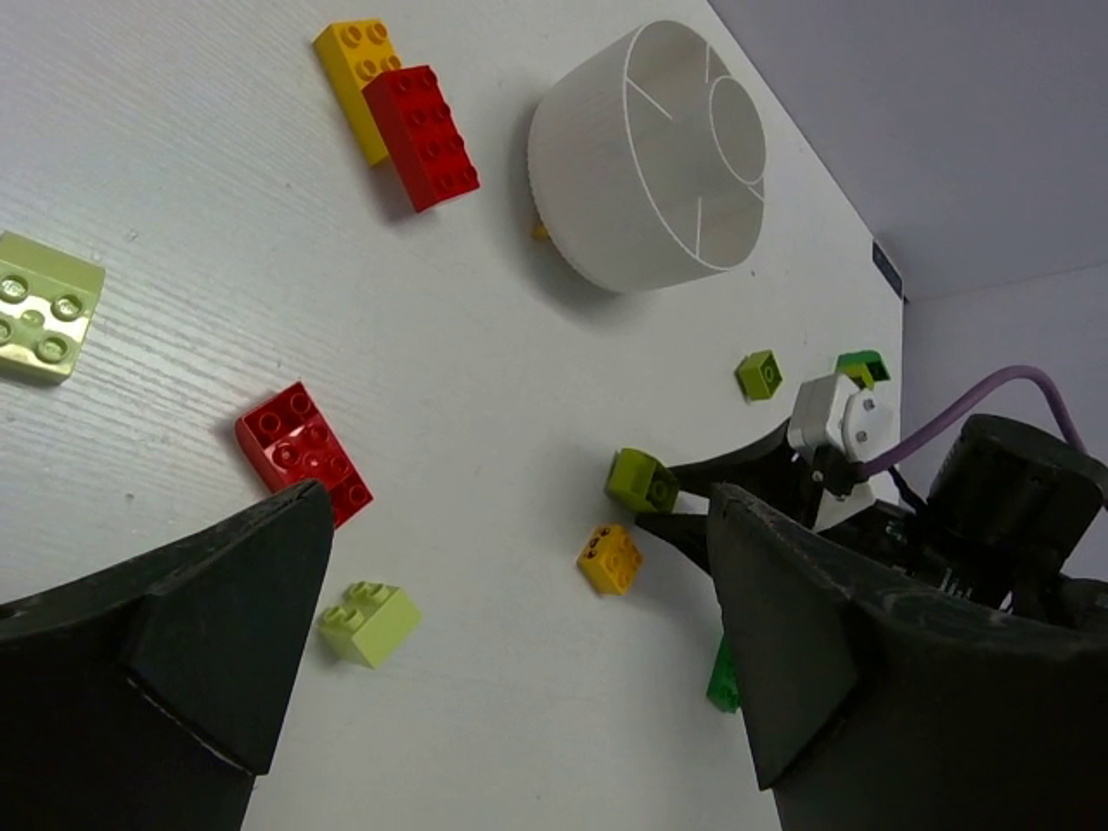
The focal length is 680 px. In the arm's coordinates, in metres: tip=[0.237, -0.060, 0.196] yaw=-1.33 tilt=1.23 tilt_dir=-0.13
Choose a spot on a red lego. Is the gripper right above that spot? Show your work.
Red lego: at (405, 103)
Where the gripper would land: (202, 520)
Error right in the picture ~ 0.057 m
Error up in the picture ~ 0.197 m
Picture right, in the arm's axes = (cos(yaw), sin(yaw)) = (cos(-1.33), sin(-1.33)) = (0.238, -0.971)
Picture up, in the arm's axes = (-sin(yaw), cos(yaw)) = (0.971, 0.238)
Move = error right * picture right + error up * picture up = 0.057 * (0.238, -0.971) + 0.197 * (0.971, 0.238) = (0.205, -0.008) m
Goal = tip + move = (0.237, -0.060) + (0.205, -0.008) = (0.442, -0.068) m
Length of the move = sqrt(0.205**2 + (-0.008)**2) = 0.205 m
Lined up (within 0.02 m)? 0.205 >= 0.02, so no
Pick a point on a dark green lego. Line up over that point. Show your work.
Dark green lego: at (641, 483)
Where the gripper would land: (202, 520)
Error right in the picture ~ 0.266 m
Error up in the picture ~ 0.032 m
Picture right, in the arm's axes = (cos(yaw), sin(yaw)) = (cos(-1.33), sin(-1.33)) = (0.238, -0.971)
Picture up, in the arm's axes = (-sin(yaw), cos(yaw)) = (0.971, 0.238)
Move = error right * picture right + error up * picture up = 0.266 * (0.238, -0.971) + 0.032 * (0.971, 0.238) = (0.094, -0.251) m
Goal = tip + move = (0.237, -0.060) + (0.094, -0.251) = (0.331, -0.311) m
Length of the move = sqrt(0.094**2 + (-0.251)**2) = 0.268 m
Lined up before moving (within 0.02 m)? 0.268 >= 0.02, so no
